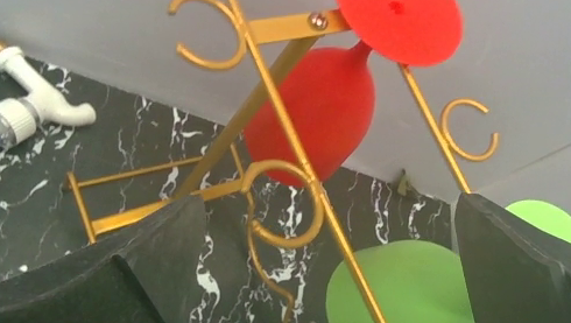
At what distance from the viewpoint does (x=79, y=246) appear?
1.547 feet

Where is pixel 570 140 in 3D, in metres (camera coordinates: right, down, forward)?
(0.320, -0.023, 0.536)

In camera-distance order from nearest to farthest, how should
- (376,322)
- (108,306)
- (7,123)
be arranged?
1. (108,306)
2. (376,322)
3. (7,123)

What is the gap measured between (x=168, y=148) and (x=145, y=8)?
0.503 feet

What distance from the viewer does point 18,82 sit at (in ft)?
1.610

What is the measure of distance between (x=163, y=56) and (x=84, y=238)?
183 mm

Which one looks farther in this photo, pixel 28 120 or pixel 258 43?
pixel 28 120

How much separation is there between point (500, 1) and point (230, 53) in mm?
247

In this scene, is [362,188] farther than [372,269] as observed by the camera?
Yes

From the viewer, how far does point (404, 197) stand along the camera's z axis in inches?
26.03

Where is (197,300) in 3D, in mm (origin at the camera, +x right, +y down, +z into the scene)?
(-82, 132, 498)

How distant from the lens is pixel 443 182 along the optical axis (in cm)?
65.7

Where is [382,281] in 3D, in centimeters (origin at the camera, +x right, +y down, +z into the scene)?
(5.9, 7.2, 30.2)

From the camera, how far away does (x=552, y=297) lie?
7.9 cm

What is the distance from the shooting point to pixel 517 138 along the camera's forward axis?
0.550 m

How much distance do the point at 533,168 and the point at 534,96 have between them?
13.5 centimetres

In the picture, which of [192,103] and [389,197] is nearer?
[192,103]

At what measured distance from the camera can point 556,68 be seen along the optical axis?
443 mm

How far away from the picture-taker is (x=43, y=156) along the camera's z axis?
486 mm

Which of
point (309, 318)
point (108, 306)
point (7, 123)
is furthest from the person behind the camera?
point (309, 318)

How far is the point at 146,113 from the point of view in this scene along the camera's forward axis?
54.6 centimetres

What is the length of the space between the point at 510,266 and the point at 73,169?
18.22 inches

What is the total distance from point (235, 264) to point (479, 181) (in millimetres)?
334
